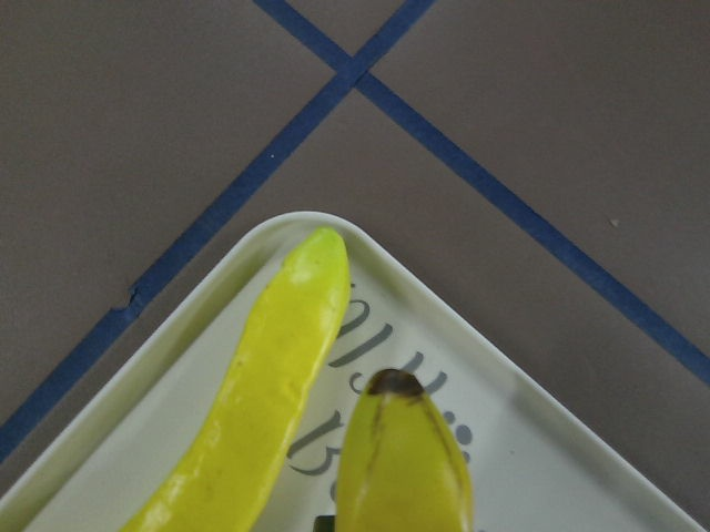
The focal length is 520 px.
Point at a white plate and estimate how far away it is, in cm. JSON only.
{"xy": [546, 476], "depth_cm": 20.1}
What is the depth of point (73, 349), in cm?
20.3
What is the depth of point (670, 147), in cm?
22.6
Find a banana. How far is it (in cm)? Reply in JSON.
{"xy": [403, 471], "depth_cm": 12.6}
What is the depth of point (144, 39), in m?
0.224
